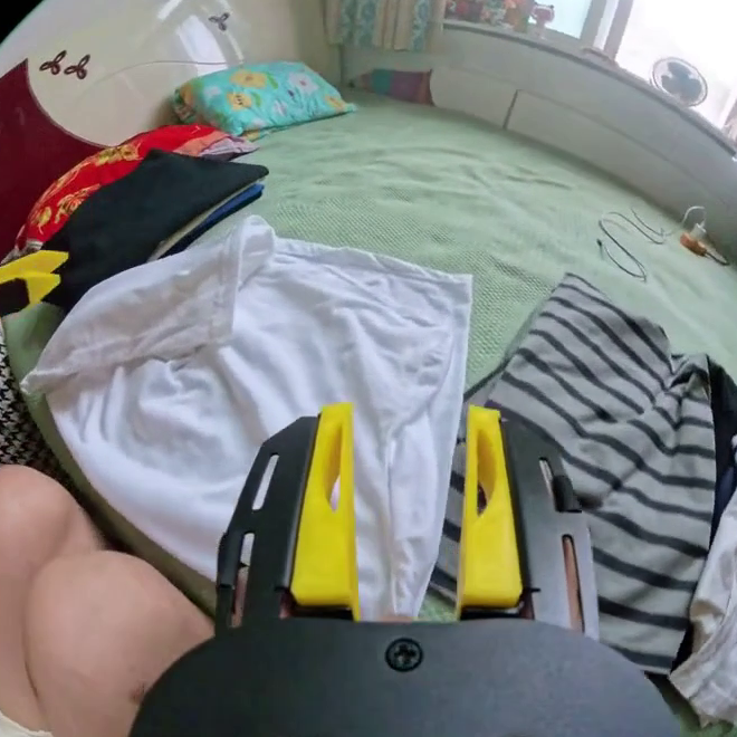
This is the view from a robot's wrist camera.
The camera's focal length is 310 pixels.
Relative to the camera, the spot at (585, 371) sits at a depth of 0.25 m.
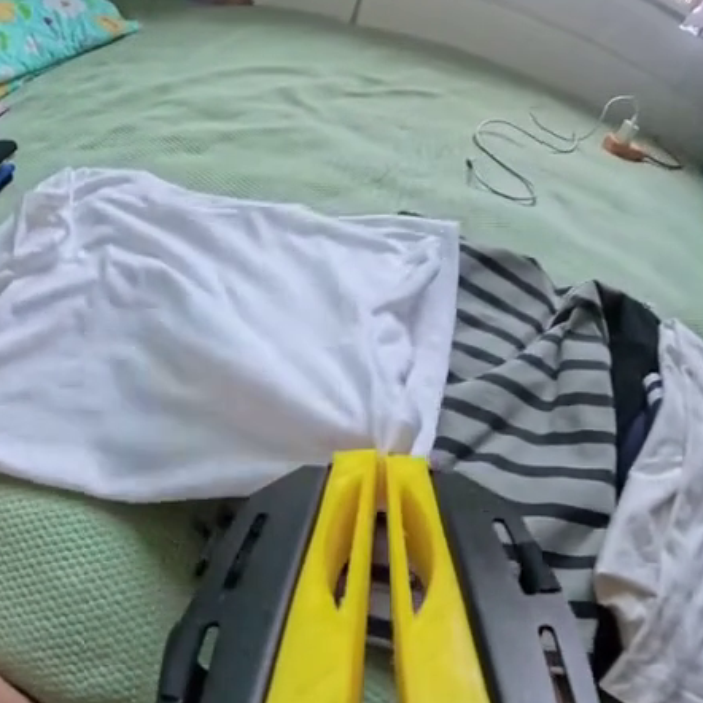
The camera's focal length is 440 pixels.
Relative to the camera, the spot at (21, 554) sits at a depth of 0.23 m.
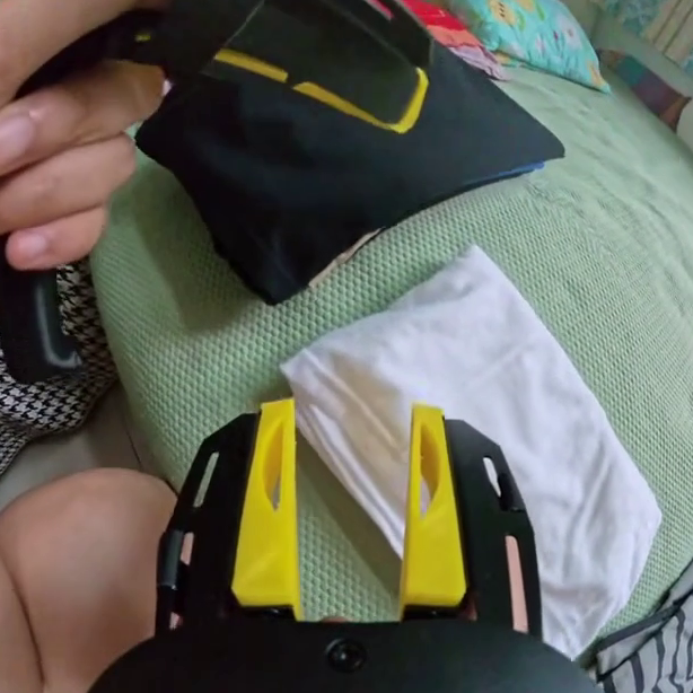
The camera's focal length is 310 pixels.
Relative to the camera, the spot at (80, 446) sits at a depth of 0.59 m.
